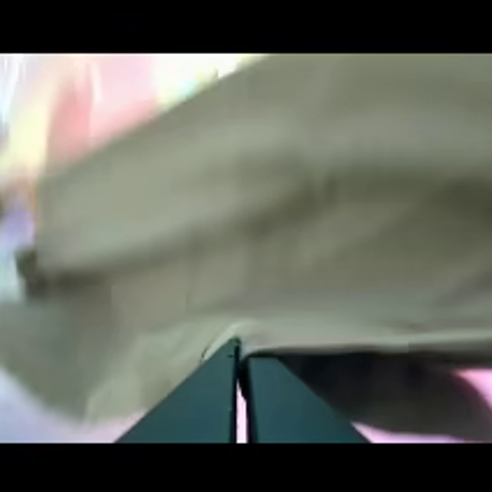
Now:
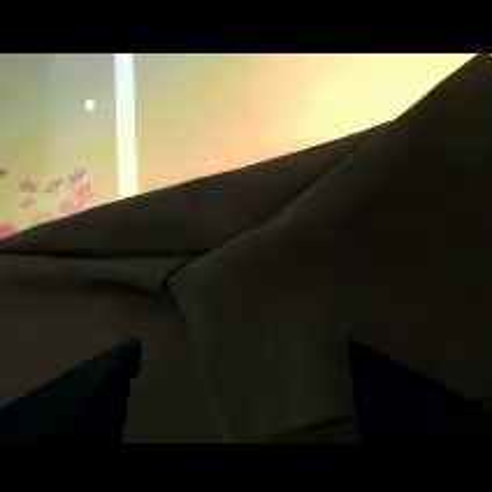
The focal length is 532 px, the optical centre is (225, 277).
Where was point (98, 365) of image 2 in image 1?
on the gripper
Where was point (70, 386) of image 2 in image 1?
on the gripper
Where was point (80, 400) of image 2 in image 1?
on the gripper
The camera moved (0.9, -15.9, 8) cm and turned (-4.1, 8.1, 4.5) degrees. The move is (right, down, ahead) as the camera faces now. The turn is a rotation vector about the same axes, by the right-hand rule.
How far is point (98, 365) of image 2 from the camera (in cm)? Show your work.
Same point in image 1: it moves with the camera, so can't triangulate
Depth by eye ≈ 14.1 cm
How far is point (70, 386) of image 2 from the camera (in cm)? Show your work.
Same point in image 1: it moves with the camera, so can't triangulate
Depth by eye ≈ 12.6 cm
